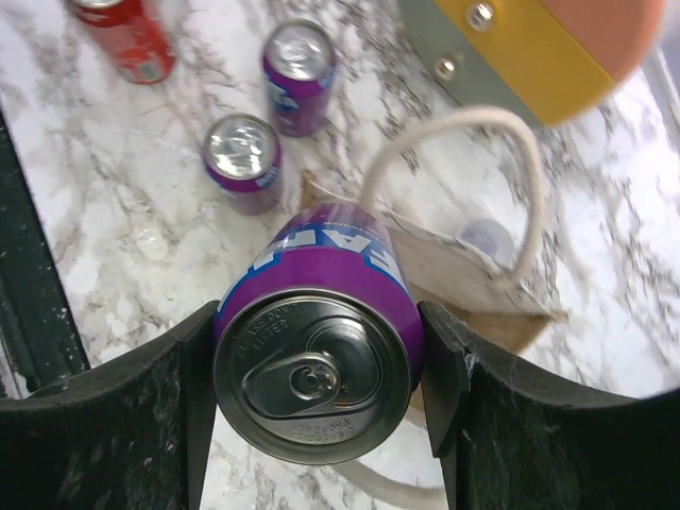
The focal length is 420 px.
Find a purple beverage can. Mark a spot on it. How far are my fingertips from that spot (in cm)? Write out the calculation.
Where the fingertips would meet: pixel (322, 308), depth ≈ 14.9 cm
Purple beverage can: pixel (317, 319), depth ≈ 11.0 cm
Ahead = object depth - fingertip depth = 11.0 - 14.9 = -3.9 cm
Right of the fingertips ≈ 0.0 cm
Down from the fingertips ≈ -0.2 cm
Total distance = sqrt(ahead^2 + right^2 + down^2) = sqrt((-3.9)^2 + 0.0^2 + (-0.2)^2) = 3.9 cm
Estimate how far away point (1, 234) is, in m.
0.402
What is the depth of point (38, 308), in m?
0.400
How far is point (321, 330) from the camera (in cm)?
11.0
